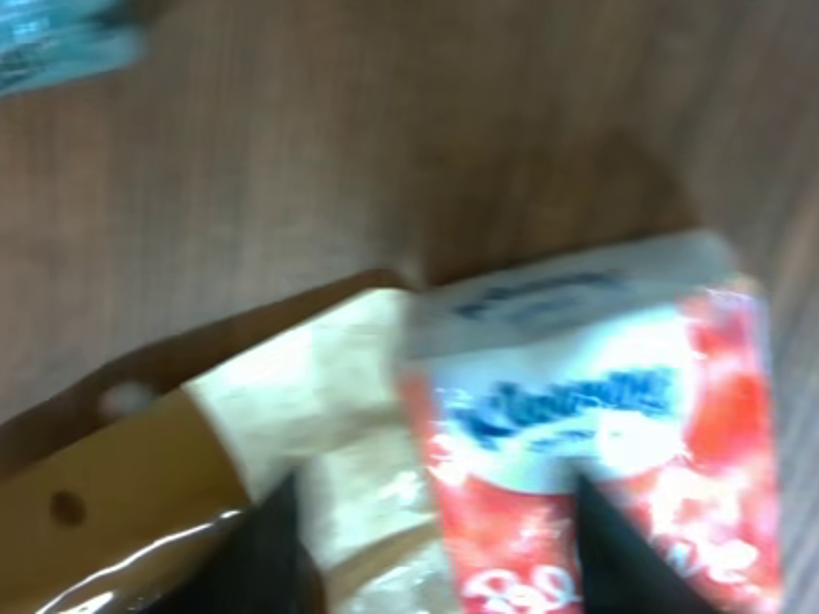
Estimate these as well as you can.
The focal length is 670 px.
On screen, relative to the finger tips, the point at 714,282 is higher.
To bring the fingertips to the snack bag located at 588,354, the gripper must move 2.1 cm to the right, 2.0 cm up and 0.4 cm forward.
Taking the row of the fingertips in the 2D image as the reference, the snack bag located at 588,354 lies above it.
